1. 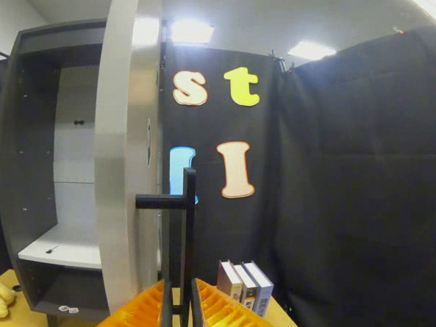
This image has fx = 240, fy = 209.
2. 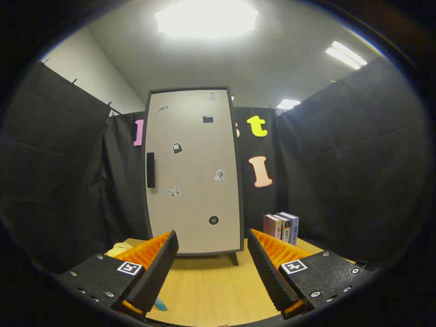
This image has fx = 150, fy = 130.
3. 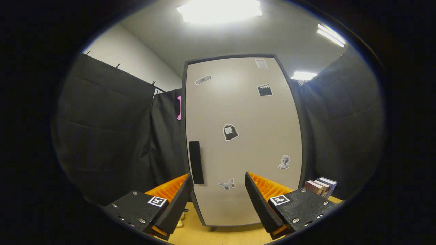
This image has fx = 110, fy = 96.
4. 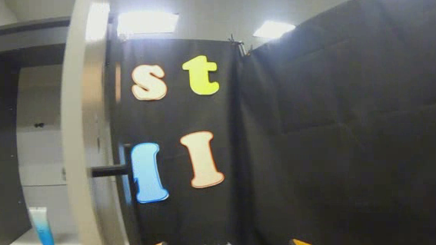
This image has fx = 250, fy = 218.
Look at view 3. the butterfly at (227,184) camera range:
28.1 cm
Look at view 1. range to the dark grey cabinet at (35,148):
52.2 cm
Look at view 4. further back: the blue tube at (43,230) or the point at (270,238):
The point at (270,238)
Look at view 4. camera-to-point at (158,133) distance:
117.7 cm
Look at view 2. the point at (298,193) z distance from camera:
99.0 cm
